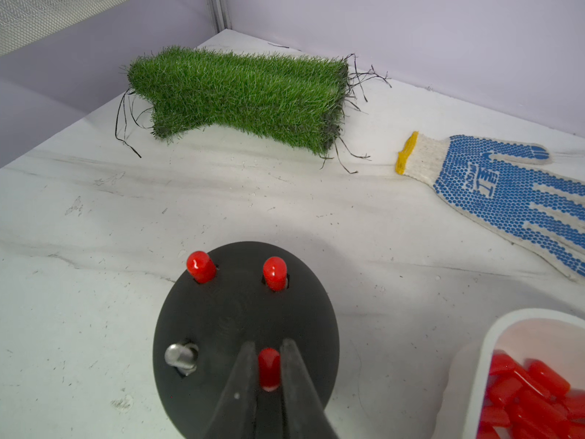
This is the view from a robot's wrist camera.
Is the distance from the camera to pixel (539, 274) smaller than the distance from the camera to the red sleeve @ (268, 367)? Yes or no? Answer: No.
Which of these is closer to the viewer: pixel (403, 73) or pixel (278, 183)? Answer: pixel (278, 183)
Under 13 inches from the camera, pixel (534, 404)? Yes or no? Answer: Yes.
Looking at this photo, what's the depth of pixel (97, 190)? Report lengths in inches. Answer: 12.2
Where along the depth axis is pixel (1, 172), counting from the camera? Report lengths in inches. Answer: 13.0
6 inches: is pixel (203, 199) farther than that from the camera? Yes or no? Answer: Yes.
